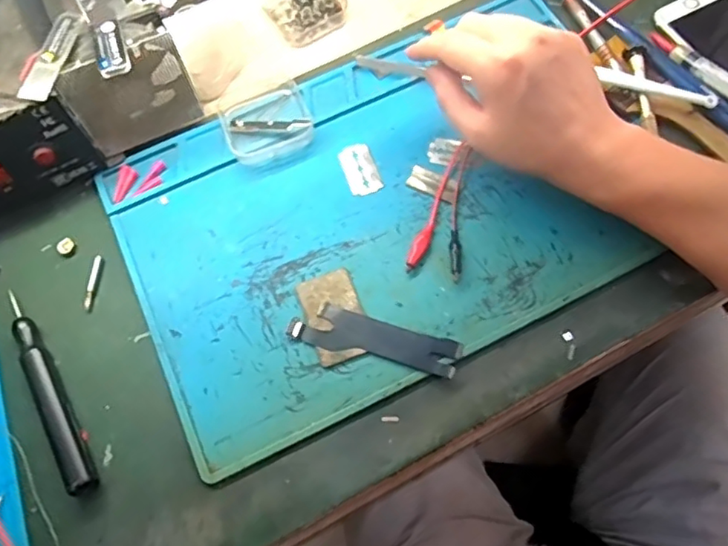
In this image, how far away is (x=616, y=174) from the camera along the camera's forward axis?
345 mm

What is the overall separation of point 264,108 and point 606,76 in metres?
0.255

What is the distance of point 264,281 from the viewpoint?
39.5 cm

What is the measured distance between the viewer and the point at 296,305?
0.385 metres

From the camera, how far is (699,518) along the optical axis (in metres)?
0.509

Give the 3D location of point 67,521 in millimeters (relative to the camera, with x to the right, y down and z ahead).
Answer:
(-174, 146, 342)

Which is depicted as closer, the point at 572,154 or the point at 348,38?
the point at 572,154

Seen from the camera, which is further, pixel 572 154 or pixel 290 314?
pixel 290 314

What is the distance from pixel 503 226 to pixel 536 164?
54mm

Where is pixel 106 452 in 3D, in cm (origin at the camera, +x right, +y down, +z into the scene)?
(-15.9, 11.1, 36.0)

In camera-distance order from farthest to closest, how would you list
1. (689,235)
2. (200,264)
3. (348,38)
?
1. (348,38)
2. (200,264)
3. (689,235)

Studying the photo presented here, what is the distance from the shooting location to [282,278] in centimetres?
39.5

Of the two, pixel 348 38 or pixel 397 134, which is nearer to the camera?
pixel 397 134

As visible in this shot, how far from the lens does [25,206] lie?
1.424 feet

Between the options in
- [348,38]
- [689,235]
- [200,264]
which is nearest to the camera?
[689,235]

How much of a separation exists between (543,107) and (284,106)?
199 millimetres

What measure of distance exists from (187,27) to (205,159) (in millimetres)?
116

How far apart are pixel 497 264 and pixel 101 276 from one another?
0.271 metres

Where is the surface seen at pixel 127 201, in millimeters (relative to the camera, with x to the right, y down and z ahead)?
(-172, -52, 427)

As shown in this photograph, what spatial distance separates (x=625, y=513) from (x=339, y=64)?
0.481 m

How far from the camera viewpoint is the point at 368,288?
0.388 m

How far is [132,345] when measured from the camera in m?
0.389

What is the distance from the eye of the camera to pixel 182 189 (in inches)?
16.87
